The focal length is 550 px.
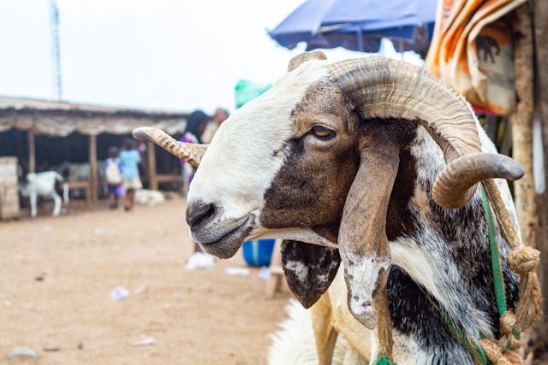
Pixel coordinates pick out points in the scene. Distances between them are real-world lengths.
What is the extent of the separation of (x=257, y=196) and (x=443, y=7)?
221cm

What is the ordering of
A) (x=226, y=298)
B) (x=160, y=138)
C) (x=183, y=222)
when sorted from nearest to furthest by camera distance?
(x=160, y=138) → (x=226, y=298) → (x=183, y=222)

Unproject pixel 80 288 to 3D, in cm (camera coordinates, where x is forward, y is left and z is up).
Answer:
(654, 228, -125)

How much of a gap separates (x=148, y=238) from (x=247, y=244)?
4214 millimetres

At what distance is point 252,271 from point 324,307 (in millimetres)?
4365

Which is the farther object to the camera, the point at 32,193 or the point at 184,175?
the point at 184,175

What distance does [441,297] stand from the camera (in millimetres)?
1788

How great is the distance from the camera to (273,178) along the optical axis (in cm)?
165

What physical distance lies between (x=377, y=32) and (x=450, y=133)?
525 centimetres

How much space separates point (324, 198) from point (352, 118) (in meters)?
0.26

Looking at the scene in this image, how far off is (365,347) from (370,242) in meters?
0.94

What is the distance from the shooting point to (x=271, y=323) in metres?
5.22

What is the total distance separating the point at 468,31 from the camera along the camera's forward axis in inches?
115

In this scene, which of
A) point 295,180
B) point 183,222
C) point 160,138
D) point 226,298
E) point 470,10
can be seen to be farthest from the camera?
point 183,222

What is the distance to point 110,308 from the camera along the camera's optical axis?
5719mm

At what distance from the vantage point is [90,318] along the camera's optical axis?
5348 millimetres

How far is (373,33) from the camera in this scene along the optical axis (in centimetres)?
662

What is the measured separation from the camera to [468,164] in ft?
4.45

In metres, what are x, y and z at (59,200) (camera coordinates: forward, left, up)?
(15.62, 6.04, -0.51)

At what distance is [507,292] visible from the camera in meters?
1.86

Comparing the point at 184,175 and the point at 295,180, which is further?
the point at 184,175

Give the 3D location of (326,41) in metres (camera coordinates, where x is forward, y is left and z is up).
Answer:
(7.12, -0.68, 1.81)
